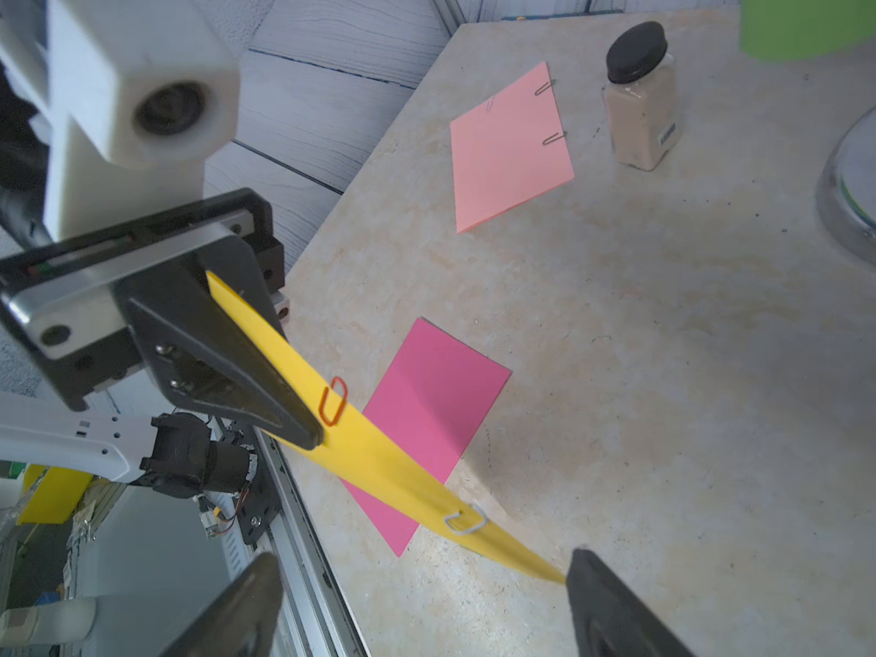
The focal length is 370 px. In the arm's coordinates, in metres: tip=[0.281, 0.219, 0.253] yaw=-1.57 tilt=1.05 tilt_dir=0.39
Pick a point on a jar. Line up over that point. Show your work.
Jar: pixel (640, 96)
Spot straight below the gripper: (603, 556)
Offset right in the picture ≈ 0.102 m
Offset up in the picture ≈ 0.306 m
Picture right, in the arm's axes = (cos(yaw), sin(yaw)) = (cos(-1.57), sin(-1.57)) = (0.001, -1.000)
Picture up, in the arm's axes = (-sin(yaw), cos(yaw)) = (1.000, 0.001)
Move = offset right × picture right + offset up × picture up = 0.102 × (0.001, -1.000) + 0.306 × (1.000, 0.001) = (0.306, -0.102) m
New position = tip + move = (0.281, 0.219) + (0.306, -0.102) = (0.587, 0.117) m
Distance to move = √(0.306² + (-0.102)²) = 0.323 m
Lined up before moving (within 0.02 m)? 0.323 ≥ 0.02, so no
